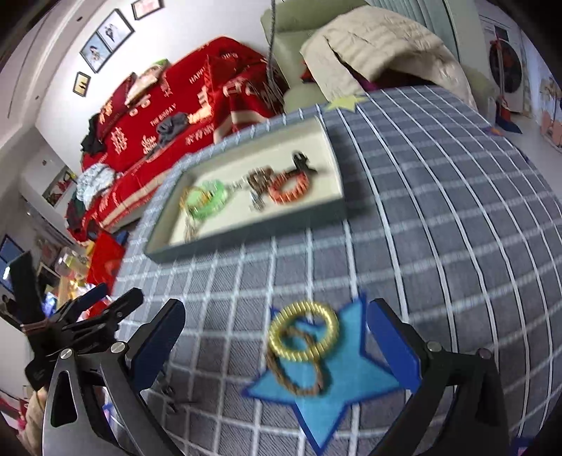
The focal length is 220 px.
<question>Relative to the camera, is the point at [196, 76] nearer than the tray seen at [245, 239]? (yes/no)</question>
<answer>no</answer>
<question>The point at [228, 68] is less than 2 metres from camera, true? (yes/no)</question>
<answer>yes</answer>
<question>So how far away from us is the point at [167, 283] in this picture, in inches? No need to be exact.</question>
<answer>Maybe 11 inches.</answer>
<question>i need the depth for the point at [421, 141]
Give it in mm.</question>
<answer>Maybe 228 millimetres.</answer>
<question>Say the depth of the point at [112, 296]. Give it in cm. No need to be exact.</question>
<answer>33 centimetres, roughly.</answer>
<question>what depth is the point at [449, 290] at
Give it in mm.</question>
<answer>Looks like 128 millimetres.</answer>
